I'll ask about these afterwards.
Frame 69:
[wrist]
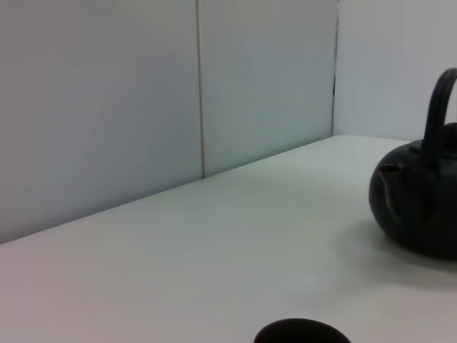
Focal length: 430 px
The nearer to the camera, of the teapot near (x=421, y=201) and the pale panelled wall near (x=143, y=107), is the teapot.
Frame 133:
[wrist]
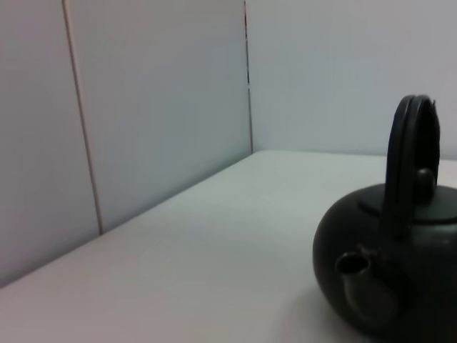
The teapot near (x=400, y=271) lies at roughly 0.240 meters from the camera.
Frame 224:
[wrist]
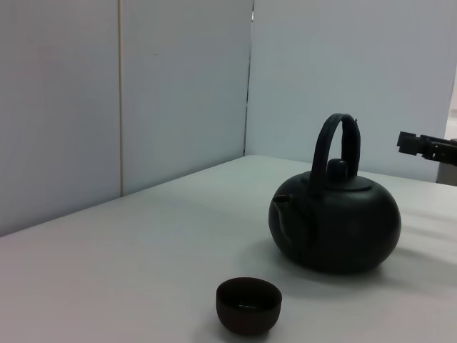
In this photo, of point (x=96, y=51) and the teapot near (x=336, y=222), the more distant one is point (x=96, y=51).
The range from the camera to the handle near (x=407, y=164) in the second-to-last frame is 0.246 meters.
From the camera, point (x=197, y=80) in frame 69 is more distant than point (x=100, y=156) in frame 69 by 0.095 meters.
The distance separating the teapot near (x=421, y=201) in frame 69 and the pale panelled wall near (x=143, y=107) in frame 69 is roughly 0.330 meters.
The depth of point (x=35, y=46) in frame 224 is 0.493 meters.
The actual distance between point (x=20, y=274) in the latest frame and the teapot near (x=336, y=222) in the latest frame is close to 0.300 meters.
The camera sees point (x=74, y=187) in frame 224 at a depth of 0.578 meters.
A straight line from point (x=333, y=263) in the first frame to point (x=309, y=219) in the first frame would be 0.100 meters long.
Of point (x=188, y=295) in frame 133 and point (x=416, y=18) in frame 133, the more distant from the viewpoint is point (x=416, y=18) in frame 133.
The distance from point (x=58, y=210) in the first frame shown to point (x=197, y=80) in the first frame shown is 0.249 meters.
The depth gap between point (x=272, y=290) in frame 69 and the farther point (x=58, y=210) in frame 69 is 0.139 meters.
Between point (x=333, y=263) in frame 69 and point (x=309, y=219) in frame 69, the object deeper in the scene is point (x=309, y=219) in frame 69.
